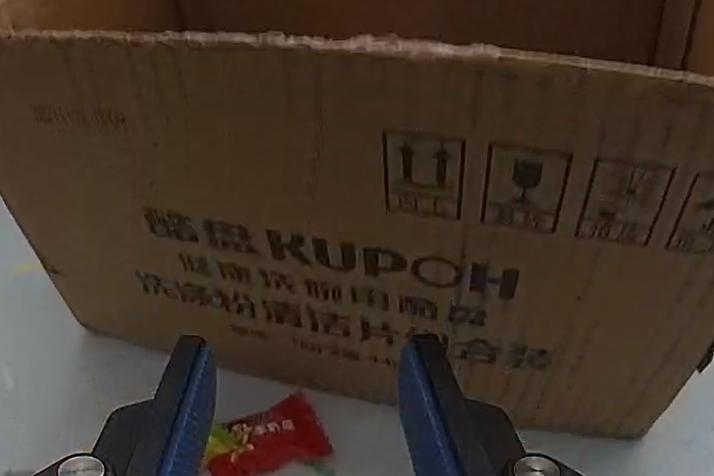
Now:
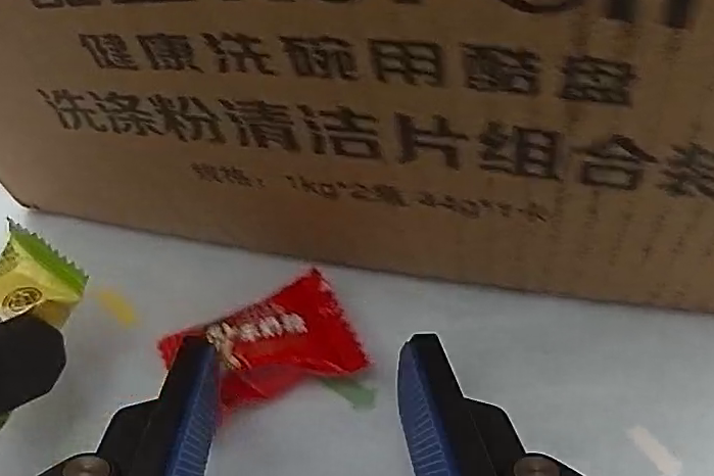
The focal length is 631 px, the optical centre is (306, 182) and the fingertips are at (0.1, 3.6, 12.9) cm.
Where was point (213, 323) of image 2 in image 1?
[235, 422]
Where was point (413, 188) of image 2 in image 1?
[366, 353]
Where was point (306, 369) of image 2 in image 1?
[293, 453]
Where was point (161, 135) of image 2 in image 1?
[215, 307]
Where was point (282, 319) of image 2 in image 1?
[279, 422]
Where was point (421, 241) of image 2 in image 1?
[369, 380]
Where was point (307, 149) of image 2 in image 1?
[307, 327]
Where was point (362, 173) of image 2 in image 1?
[338, 342]
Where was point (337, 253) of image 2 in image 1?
[316, 382]
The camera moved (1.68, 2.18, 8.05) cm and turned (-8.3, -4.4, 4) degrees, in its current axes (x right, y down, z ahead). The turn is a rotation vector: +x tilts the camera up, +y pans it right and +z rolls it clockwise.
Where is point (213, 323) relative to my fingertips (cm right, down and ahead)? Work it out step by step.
In image 1: (235, 422)
Lens distortion: small
Corrected for the turn = (235, 422) rotated by (8.3, 4.4, -4) degrees = (299, 324)
Disparity in x = 299 - 213 = 86 px
Pixels from centre = 299 - 306 = -7 px
Depth = (focal length * move right - pixels from centre * move ahead) / disparity = (631 * 1.68 - (-7) * 8.05) / 86 = (1060.08 - (-56.35)) / 86 = 1116.43 / 86 = 13.0 cm
Right of the camera = (x - centre x) * depth / focal length = (213 - 306) * 13.0 / 631 = -1.9 cm
Down from the camera = (y - centre y) * depth / focal length = (323 - 182) * 13.0 / 631 = 2.9 cm
From the fingertips = (right, down, depth) - fingertips = (-1.9, 2.9, 13.0) - (0.1, 3.6, 12.9) = (-2.0, -0.7, 0.1) cm
Would the fingertips close on that exact spot? maybe
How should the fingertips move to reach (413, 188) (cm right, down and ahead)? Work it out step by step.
In image 1: (366, 353)
Lens distortion: too large to triangulate
Depth ≈ 11.1 cm
Right of the camera = (x - centre x) * depth / focal length = (413 - 306) * 11.1 / 631 = 1.9 cm
Down from the camera = (y - centre y) * depth / focal length = (188 - 182) * 11.1 / 631 = 0.1 cm
From the fingertips = (right, down, depth) - fingertips = (1.9, 0.1, 11.1) - (0.1, 3.6, 12.9) = (1.8, -3.5, -1.8) cm
Would the fingertips close on that exact spot? no
